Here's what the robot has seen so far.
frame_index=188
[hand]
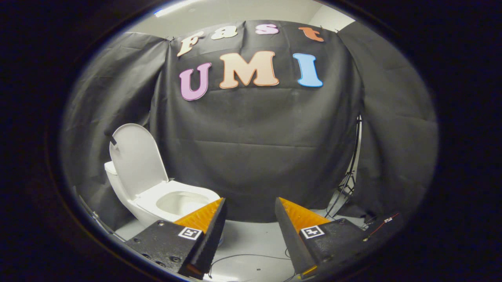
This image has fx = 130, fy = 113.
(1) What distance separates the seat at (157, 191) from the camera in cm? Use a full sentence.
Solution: The distance between the camera and the seat at (157, 191) comes out to 52.7 cm.
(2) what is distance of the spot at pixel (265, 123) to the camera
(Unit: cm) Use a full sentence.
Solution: The picture puts the spot at pixel (265, 123) at a depth of 71.4 cm.
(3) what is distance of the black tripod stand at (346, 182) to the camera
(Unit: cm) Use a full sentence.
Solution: The range from the camera to the black tripod stand at (346, 182) is 81.4 cm.
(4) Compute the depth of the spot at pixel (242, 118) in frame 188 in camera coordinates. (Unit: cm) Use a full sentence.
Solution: Along the camera's viewing axis, the spot at pixel (242, 118) in frame 188 is 72.4 cm out.
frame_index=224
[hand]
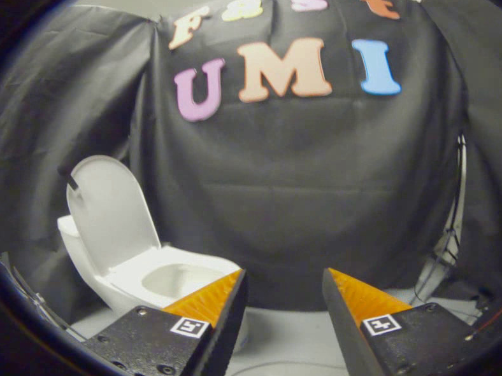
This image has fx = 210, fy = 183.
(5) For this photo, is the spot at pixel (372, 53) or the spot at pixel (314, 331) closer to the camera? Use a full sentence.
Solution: Of the spot at pixel (372, 53) and the spot at pixel (314, 331), the one in front from the camera's view is the spot at pixel (372, 53).
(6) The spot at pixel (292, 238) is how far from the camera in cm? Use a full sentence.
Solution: The camera depth at the spot at pixel (292, 238) is 77.4 cm.
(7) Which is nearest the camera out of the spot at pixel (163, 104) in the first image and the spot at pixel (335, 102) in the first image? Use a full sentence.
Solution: Looking at the spot at pixel (163, 104) in the first image and the spot at pixel (335, 102) in the first image, the camera sits closer to the spot at pixel (335, 102) in the first image.
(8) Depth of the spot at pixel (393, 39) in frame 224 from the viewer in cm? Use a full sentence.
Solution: The distance from the camera to the spot at pixel (393, 39) in frame 224 is 50.3 cm.
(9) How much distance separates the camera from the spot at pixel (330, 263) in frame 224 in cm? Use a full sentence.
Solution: Relative to the camera, the spot at pixel (330, 263) in frame 224 sits at a depth of 74.7 cm.
